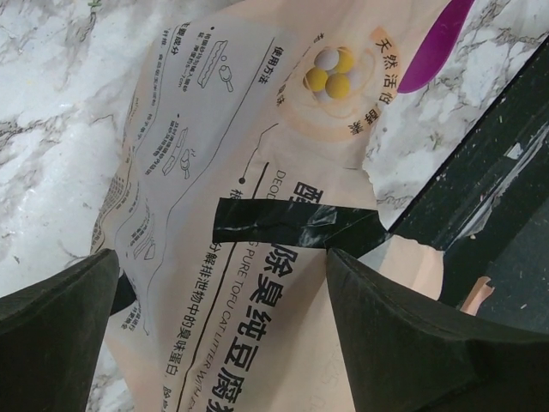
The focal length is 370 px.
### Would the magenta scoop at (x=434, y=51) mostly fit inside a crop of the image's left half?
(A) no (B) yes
(A) no

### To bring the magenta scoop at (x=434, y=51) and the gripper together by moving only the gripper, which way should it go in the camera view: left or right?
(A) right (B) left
(A) right

